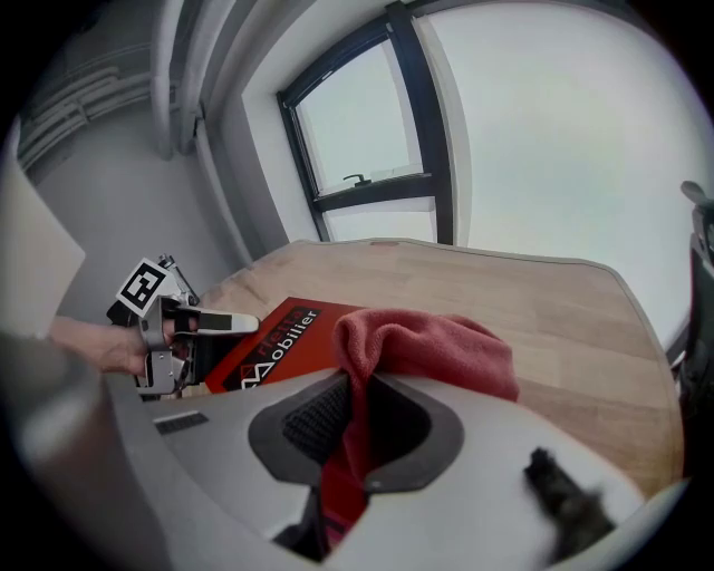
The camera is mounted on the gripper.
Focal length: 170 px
Q: Which one is closer up, the cloth located at x=430, y=346 or the point at x=499, y=291?
A: the cloth located at x=430, y=346
Q: What distance is the point at x=305, y=207 from the camera at? (Unit: millimeters)
A: 1120 mm
Q: Estimate the distance between the camera and the book located at x=272, y=340. (Unit: millimeters)
A: 182 mm
Q: Farther one, the point at x=440, y=358 or the point at x=343, y=157?
A: the point at x=343, y=157
Q: closest to cam between the point at x=486, y=322 and the point at x=360, y=360?
A: the point at x=360, y=360
Q: Please report the distance between the lens and the point at x=306, y=223. (Unit: millimeters)
A: 1153 mm
Q: Any idea how far the point at x=306, y=223 is from the book located at x=272, y=340? (Unit: millimeters)
A: 1134 mm
